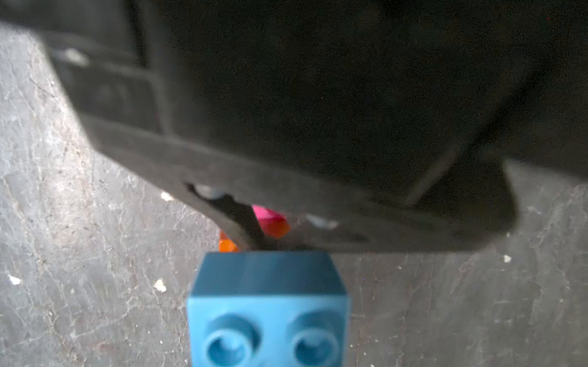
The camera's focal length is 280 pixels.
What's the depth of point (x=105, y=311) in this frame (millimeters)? Estimated at 144 millimeters.
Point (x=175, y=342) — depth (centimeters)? It's roughly 15.7 centimeters from the lens.
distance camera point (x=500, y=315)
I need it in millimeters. Its depth is about 207 millimeters.
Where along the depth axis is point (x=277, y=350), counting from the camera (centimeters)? That's 5.8 centimeters.
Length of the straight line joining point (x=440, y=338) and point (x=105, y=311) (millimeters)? The distance is about 217 millimeters.
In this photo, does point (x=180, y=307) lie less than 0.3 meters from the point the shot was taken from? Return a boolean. true
